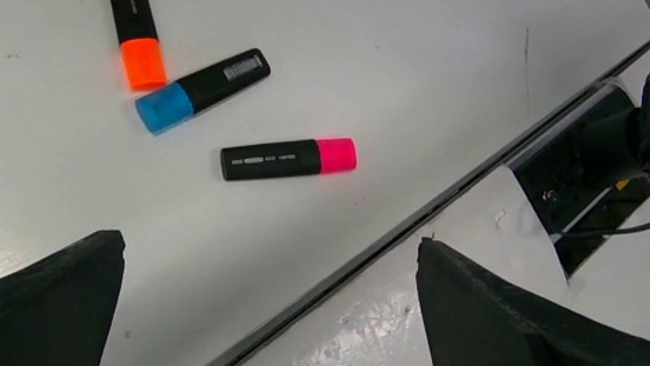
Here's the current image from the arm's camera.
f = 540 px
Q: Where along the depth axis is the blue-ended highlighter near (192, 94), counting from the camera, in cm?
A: Somewhere near 37.5 centimetres.
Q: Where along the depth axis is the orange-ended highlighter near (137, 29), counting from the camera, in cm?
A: Somewhere near 36.9 centimetres.
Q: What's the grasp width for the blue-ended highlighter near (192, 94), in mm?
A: I'd say 26 millimetres.
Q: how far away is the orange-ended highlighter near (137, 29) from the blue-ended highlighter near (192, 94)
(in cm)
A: I'd say 5.7 centimetres.
